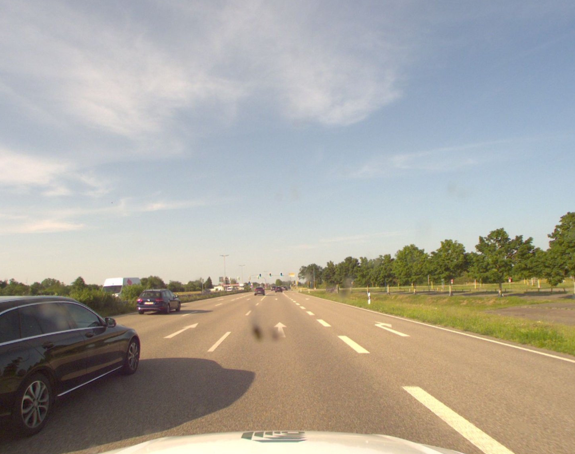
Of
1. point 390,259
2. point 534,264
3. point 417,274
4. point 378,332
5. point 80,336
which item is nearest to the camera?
point 80,336

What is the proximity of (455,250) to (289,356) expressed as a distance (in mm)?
52060

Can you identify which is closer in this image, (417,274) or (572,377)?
(572,377)

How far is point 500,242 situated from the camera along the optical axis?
156 ft

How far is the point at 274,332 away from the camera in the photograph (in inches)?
490

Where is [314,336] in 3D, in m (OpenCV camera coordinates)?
(0.76, 3.24, 11.26)

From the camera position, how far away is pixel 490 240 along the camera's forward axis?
48634 mm

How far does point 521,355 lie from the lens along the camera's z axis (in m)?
8.07

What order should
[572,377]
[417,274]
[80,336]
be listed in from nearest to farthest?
1. [80,336]
2. [572,377]
3. [417,274]

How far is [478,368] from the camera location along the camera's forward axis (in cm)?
682

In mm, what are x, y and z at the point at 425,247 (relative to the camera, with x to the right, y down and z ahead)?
(22821, 3674, 66564)

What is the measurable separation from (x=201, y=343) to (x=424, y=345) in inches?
223

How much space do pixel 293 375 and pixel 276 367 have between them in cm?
73

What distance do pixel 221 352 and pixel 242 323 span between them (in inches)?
280

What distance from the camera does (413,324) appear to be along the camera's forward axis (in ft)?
47.9

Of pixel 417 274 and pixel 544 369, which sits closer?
pixel 544 369

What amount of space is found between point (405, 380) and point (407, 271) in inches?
2373

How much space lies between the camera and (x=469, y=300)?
1989 inches

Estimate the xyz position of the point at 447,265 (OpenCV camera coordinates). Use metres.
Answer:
(21.38, 5.41, 53.63)

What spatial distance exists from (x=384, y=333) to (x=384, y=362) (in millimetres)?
4671

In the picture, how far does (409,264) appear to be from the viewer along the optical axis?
209ft

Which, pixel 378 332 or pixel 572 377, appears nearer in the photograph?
pixel 572 377

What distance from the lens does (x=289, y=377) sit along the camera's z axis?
6.10 m
